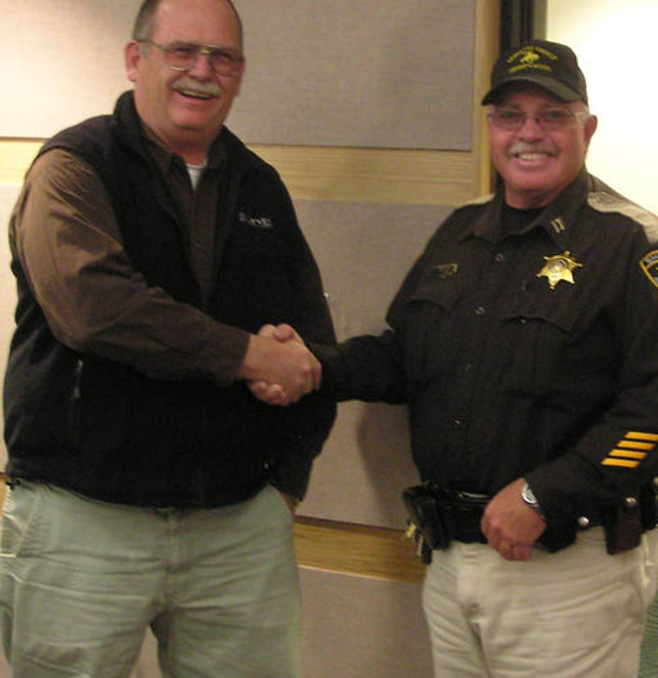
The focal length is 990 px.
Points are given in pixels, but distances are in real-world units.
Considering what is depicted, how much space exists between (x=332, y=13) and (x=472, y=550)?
1109 mm

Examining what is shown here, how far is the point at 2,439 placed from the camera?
2.36 metres

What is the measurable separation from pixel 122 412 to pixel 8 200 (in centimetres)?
86

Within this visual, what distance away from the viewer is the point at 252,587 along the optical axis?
1819 mm

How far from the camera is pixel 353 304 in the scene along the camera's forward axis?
2103 mm

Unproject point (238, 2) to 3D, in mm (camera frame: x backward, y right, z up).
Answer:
(-2087, -192, 715)

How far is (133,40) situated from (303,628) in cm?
130

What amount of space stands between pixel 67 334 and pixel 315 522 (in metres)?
0.83

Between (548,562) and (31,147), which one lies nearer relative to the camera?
(548,562)

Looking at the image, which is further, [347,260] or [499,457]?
[347,260]

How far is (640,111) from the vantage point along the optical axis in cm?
473

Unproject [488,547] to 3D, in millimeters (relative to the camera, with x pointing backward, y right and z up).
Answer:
(-1654, 268, -350)

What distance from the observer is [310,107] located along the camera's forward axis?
2.07m

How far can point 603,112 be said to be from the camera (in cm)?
481

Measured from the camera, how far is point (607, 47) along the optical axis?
4.74m

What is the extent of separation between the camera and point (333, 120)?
2.06 metres

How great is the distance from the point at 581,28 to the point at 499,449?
371 centimetres

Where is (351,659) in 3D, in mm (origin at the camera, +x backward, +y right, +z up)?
(-2193, 51, -711)

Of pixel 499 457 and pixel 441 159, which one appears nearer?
pixel 499 457

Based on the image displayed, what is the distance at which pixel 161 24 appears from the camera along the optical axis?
67.2 inches

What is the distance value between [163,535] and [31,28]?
122 centimetres
